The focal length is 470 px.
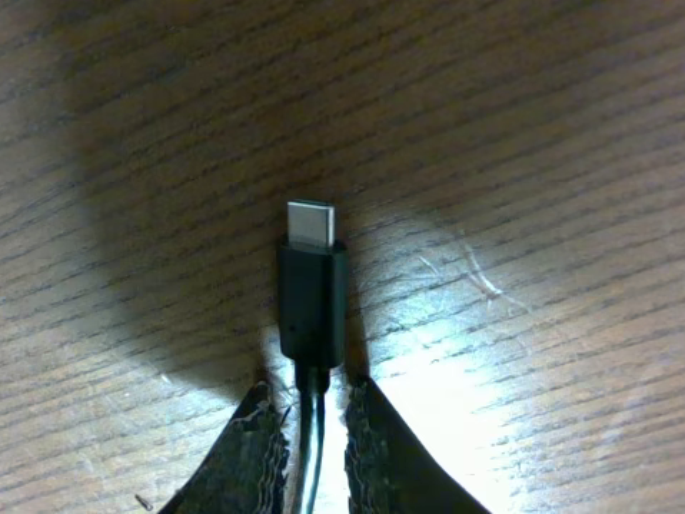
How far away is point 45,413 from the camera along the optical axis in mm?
94

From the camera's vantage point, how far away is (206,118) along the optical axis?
72 millimetres

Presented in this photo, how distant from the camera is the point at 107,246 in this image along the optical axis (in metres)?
0.079

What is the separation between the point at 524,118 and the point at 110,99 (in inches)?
2.59

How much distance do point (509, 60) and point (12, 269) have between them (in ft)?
0.303

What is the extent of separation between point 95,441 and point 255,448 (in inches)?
2.00

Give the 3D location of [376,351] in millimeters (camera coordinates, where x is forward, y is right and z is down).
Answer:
(94, 7, 19)

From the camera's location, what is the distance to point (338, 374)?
9.5 cm

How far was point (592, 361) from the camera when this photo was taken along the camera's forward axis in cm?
10.0

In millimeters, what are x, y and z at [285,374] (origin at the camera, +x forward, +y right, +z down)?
(94, -12, 24)

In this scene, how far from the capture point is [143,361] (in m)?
0.090

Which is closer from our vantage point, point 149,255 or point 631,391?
point 149,255

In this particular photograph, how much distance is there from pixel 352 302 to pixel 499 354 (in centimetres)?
3.3

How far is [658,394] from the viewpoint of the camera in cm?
10.5

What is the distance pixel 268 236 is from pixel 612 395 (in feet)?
0.267

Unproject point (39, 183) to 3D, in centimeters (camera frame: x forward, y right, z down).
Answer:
(7.4, -5.1, -1.2)

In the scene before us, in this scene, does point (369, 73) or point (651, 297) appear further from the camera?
point (651, 297)

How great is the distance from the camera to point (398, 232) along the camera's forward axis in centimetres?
8.4

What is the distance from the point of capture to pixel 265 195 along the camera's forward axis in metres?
0.078

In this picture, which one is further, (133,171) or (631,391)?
(631,391)

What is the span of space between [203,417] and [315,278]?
0.043m
